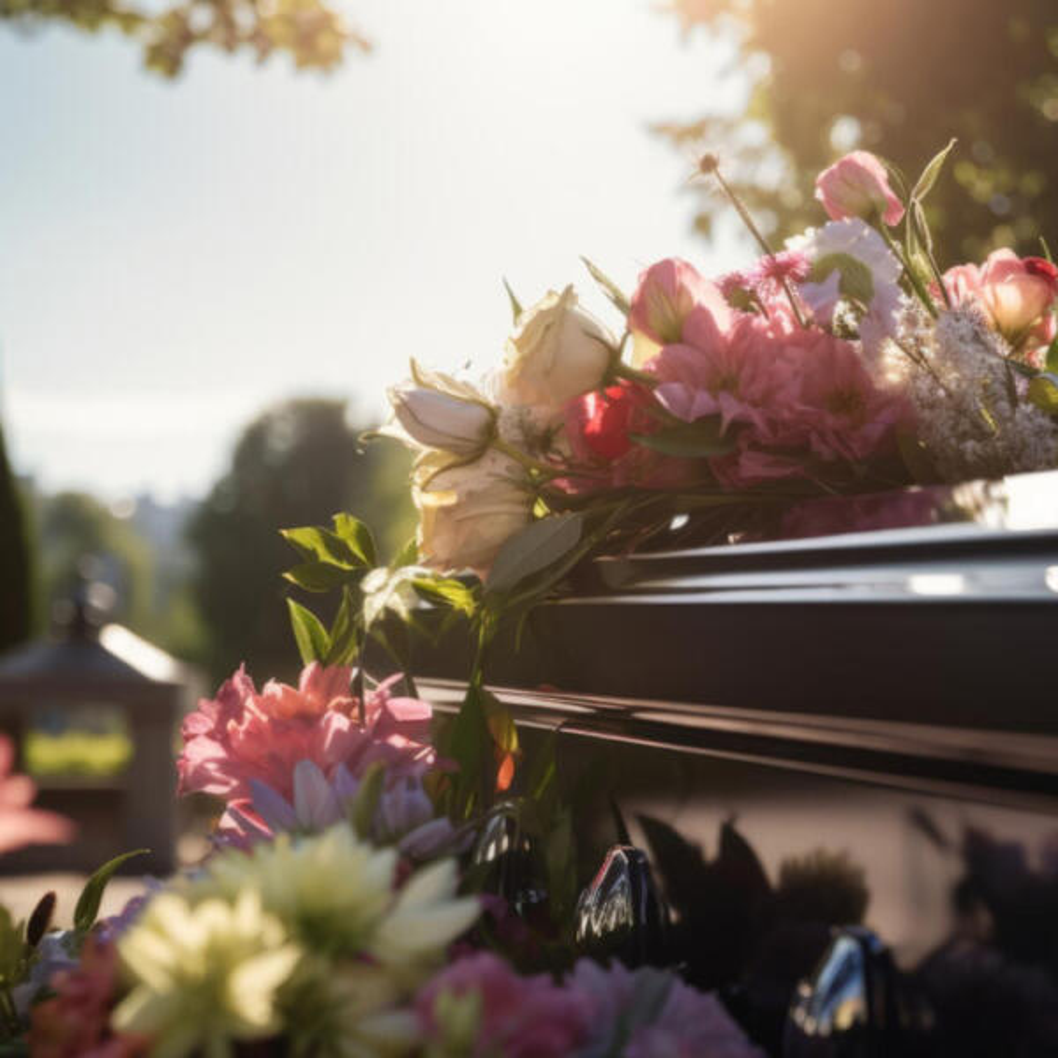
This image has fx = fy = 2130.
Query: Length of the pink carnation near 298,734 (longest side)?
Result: 10.8 centimetres
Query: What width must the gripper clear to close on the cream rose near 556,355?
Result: 4.9 centimetres
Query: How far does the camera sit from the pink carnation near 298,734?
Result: 91.6 centimetres
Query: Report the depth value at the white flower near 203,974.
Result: 65.2 centimetres
